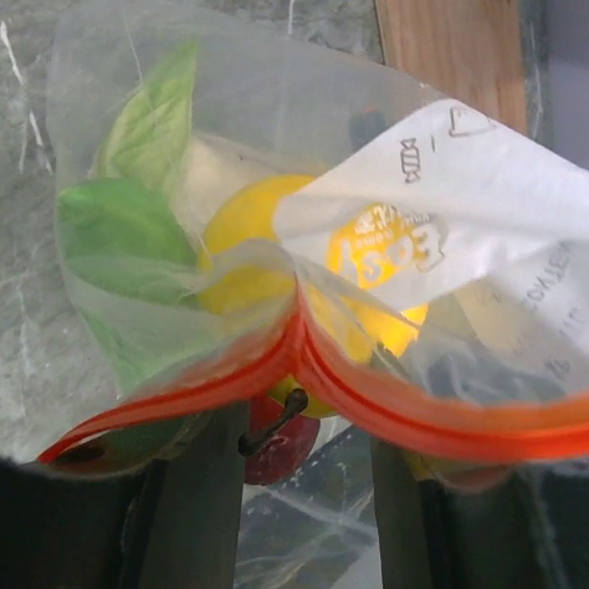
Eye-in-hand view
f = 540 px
<question>How far ahead along the tool axis is the yellow fruit from the TCP in m?</question>
<answer>0.006</answer>
<question>Operator question: is the yellow fruit to the gripper's left in this view? (yes/no)</question>
<answer>no</answer>
